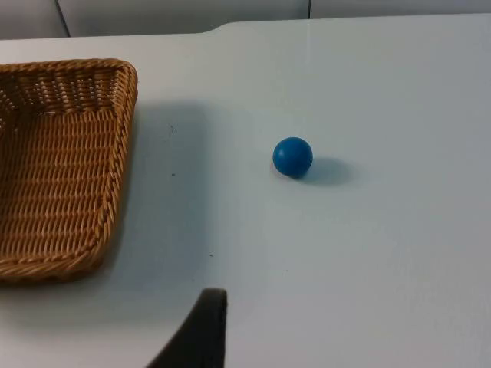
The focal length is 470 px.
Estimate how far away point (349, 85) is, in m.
0.65
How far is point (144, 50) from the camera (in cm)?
72.5
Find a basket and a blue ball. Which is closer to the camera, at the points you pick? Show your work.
Basket: pixel (67, 110), depth ≈ 59.6 cm
Blue ball: pixel (292, 153), depth ≈ 50.8 cm
Comparison: 50.8 < 59.6
Answer: blue ball
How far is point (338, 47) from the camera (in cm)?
70.9
